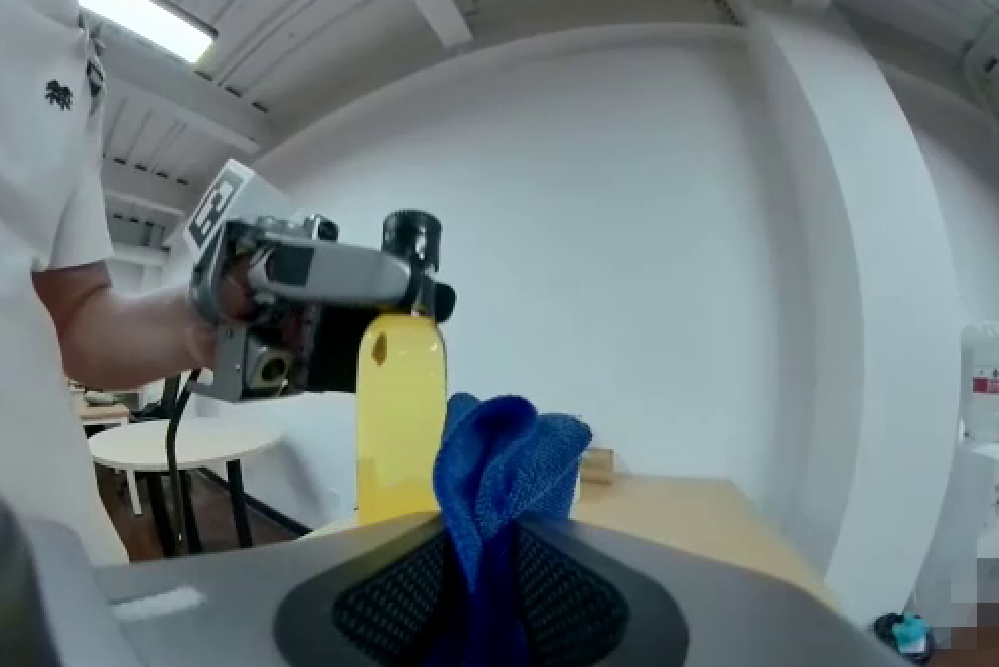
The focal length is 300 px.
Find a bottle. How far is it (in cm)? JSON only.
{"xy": [401, 410], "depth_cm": 12.4}
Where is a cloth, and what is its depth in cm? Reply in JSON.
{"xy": [488, 516], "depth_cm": 9.6}
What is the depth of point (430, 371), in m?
0.126
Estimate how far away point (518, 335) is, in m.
1.077
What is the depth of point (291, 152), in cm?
162.1
